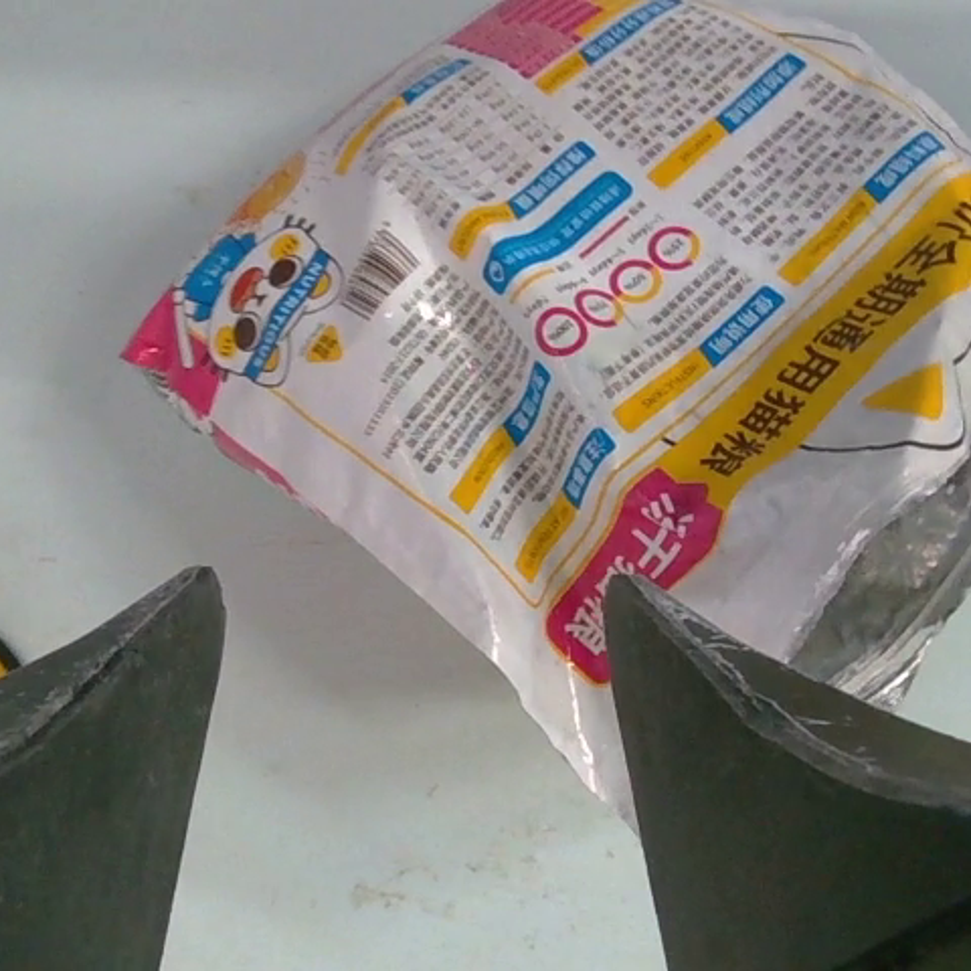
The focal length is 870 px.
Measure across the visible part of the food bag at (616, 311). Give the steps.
Actual span ≈ 30.3 cm
Opposite edges: (373, 89), (945, 611)
Span in the image = sqrt((945 - 373)^2 + (611 - 89)^2) = 774 px
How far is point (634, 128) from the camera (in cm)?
32.4
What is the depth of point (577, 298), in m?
0.300
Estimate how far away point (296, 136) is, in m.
0.501
